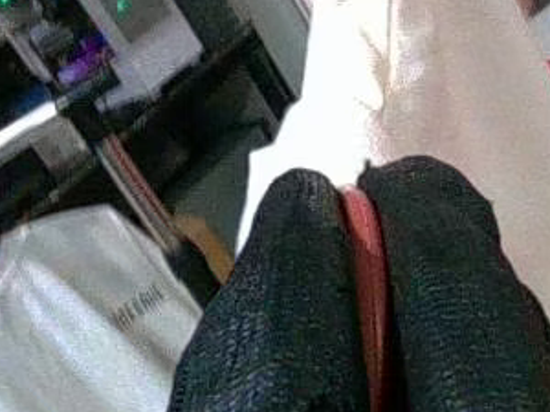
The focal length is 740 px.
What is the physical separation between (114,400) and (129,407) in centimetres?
1.6

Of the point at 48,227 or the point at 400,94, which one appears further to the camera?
the point at 48,227

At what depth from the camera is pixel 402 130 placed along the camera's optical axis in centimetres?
15.1

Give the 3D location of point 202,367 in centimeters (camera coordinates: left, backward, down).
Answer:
(0.6, -6.6, 1.4)

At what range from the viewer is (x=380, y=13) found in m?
0.167

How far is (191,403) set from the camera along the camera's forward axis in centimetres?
6.5

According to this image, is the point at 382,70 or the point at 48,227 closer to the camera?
the point at 382,70

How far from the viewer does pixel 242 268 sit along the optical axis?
0.242 feet

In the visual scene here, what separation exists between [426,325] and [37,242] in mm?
693

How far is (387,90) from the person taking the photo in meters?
0.154

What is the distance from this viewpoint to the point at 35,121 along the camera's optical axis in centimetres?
61.8

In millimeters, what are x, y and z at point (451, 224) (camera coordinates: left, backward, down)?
(-18, -77, 2)

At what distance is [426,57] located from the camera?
0.165 meters

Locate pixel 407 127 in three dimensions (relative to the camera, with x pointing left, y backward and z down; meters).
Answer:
(-0.028, -0.153, -0.017)

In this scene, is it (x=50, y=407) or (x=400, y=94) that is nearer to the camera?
(x=400, y=94)

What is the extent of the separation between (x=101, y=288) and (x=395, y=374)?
69.6 centimetres

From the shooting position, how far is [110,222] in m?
0.777

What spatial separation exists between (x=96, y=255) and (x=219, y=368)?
70.7cm

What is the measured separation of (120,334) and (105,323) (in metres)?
0.018

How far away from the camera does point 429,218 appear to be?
79 millimetres
